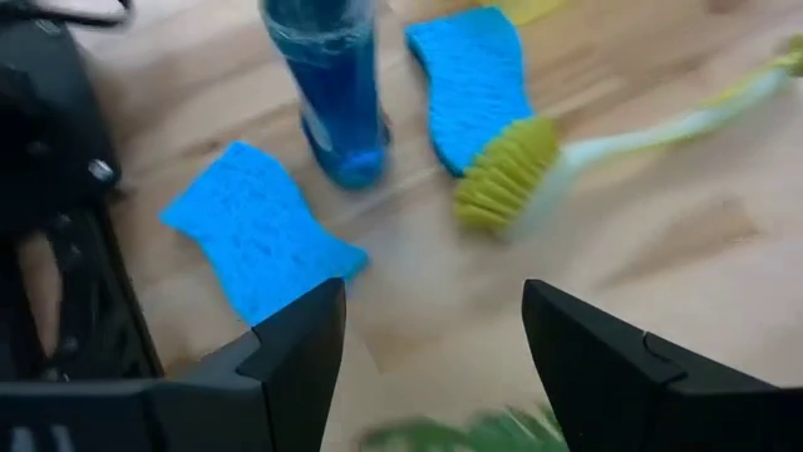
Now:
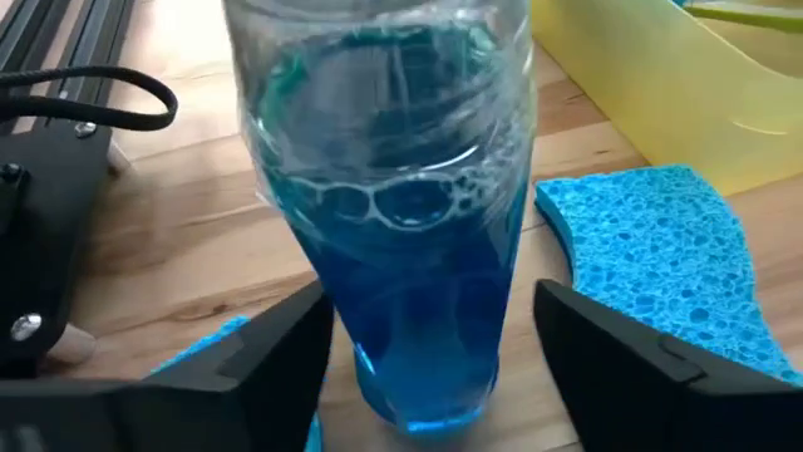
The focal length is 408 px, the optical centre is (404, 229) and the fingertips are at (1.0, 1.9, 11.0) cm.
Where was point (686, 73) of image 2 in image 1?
out of view
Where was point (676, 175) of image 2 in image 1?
[489, 13]
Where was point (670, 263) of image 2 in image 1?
[482, 70]
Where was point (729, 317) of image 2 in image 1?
[510, 95]
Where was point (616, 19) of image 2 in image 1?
out of view
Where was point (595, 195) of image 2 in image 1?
[440, 32]
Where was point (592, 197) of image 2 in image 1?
[438, 34]
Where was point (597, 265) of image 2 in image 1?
[442, 77]
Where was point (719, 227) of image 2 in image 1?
[510, 45]
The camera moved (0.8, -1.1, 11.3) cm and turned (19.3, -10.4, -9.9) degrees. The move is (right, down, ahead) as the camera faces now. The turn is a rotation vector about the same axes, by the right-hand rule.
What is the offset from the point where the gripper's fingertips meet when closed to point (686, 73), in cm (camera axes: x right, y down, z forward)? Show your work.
In image 1: out of view, so can't triangulate
Depth ≈ 15.9 cm
Right of the camera ≈ 11.2 cm
Down from the camera ≈ -6.2 cm
Offset = (right, down, depth) - fingertips = (11.2, -6.2, 15.9) - (1.0, 1.9, 11.0) = (10.2, -8.1, 4.9) cm
Between the fingers? no
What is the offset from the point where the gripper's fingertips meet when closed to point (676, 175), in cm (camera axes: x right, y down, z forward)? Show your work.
In image 1: (489, 13)
Lens distortion: small
With the camera's turn undone = (489, 13) rotated by (-19.3, 10.4, 9.9) degrees = (580, 182)
Disparity in x = 580 - 676 = -96 px
Pixels from centre = 580 - 404 = 176 px
Depth = (focal length * move right - pixels from centre * move ahead) / disparity = (408 * 0.8 - 176 * 11.3) / (-96) = (326.4 - 1988.8) / (-96) = -1662.4 / (-96) = 17.3 cm
Right of the camera ≈ 11.7 cm
Down from the camera ≈ -2.3 cm
Offset = (right, down, depth) - fingertips = (11.7, -2.3, 17.3) - (1.0, 1.9, 11.0) = (10.7, -4.2, 6.3) cm
Between the fingers? no
